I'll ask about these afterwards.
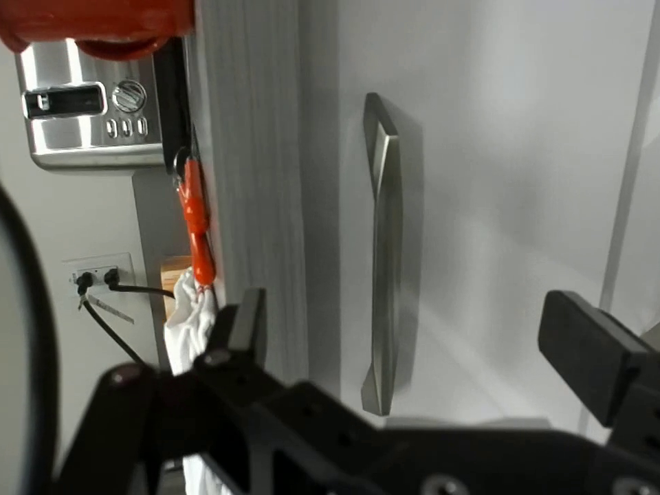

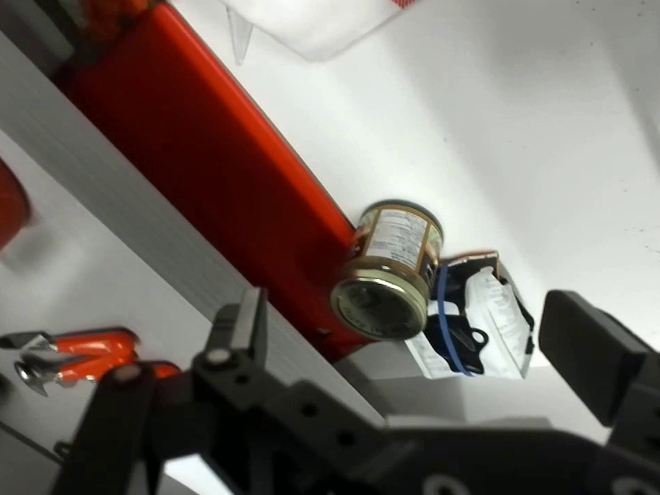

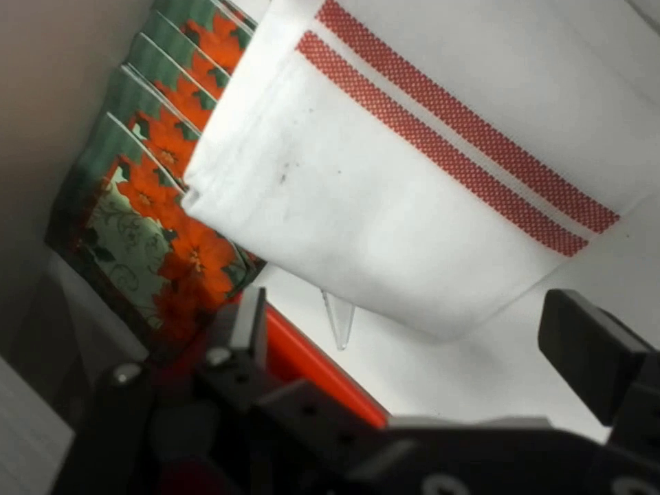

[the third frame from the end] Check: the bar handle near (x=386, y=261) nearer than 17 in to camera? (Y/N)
Y
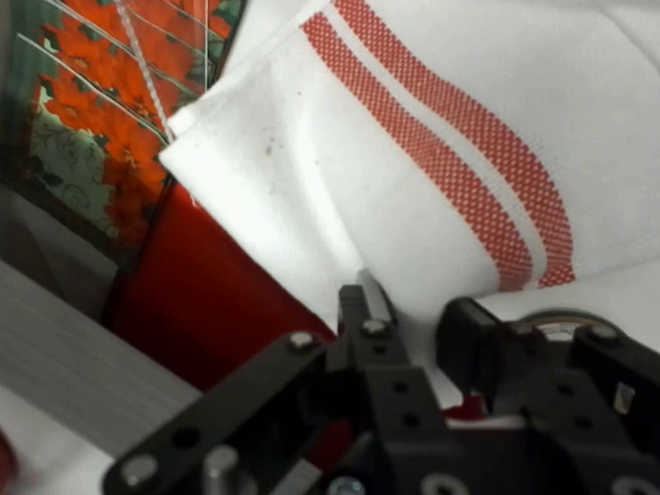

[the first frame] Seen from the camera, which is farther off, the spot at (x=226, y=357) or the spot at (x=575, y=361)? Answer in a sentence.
The spot at (x=575, y=361) is further away.
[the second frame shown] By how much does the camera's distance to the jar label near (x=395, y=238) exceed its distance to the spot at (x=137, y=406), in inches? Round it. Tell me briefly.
Looks like 11 in.
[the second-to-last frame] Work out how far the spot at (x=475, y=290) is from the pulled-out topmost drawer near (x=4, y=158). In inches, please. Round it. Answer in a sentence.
I'd say 9 in.
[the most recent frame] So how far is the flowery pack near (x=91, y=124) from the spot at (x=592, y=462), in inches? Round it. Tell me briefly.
12 in or so.
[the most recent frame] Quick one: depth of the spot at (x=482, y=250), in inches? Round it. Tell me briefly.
Around 6 in.
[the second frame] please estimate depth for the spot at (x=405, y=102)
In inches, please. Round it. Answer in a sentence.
It's 14 in away.
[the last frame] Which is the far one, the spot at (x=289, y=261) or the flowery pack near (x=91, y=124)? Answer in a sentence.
The flowery pack near (x=91, y=124) is more distant.
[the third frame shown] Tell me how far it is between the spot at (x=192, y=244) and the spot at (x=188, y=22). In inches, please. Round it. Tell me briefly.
Around 4 in.
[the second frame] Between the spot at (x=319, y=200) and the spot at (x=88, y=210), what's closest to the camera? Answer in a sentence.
The spot at (x=88, y=210) is nearer.
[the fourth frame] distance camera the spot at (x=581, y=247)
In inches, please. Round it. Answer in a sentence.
The spot at (x=581, y=247) sits about 7 in away.
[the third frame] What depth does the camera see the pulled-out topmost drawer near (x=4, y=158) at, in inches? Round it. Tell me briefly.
About 9 in from the camera.
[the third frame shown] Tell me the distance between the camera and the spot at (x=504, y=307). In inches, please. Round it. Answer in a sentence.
The spot at (x=504, y=307) sits about 9 in away.
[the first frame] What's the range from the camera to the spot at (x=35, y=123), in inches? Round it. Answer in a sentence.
I'd estimate 20 in.
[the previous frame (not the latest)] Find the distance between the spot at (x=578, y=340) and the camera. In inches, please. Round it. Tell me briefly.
Looks like 6 in.
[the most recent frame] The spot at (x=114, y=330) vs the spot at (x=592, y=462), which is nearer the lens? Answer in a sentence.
The spot at (x=592, y=462) is the nearer one.
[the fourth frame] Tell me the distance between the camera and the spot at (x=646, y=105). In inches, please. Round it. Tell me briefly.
About 6 in.
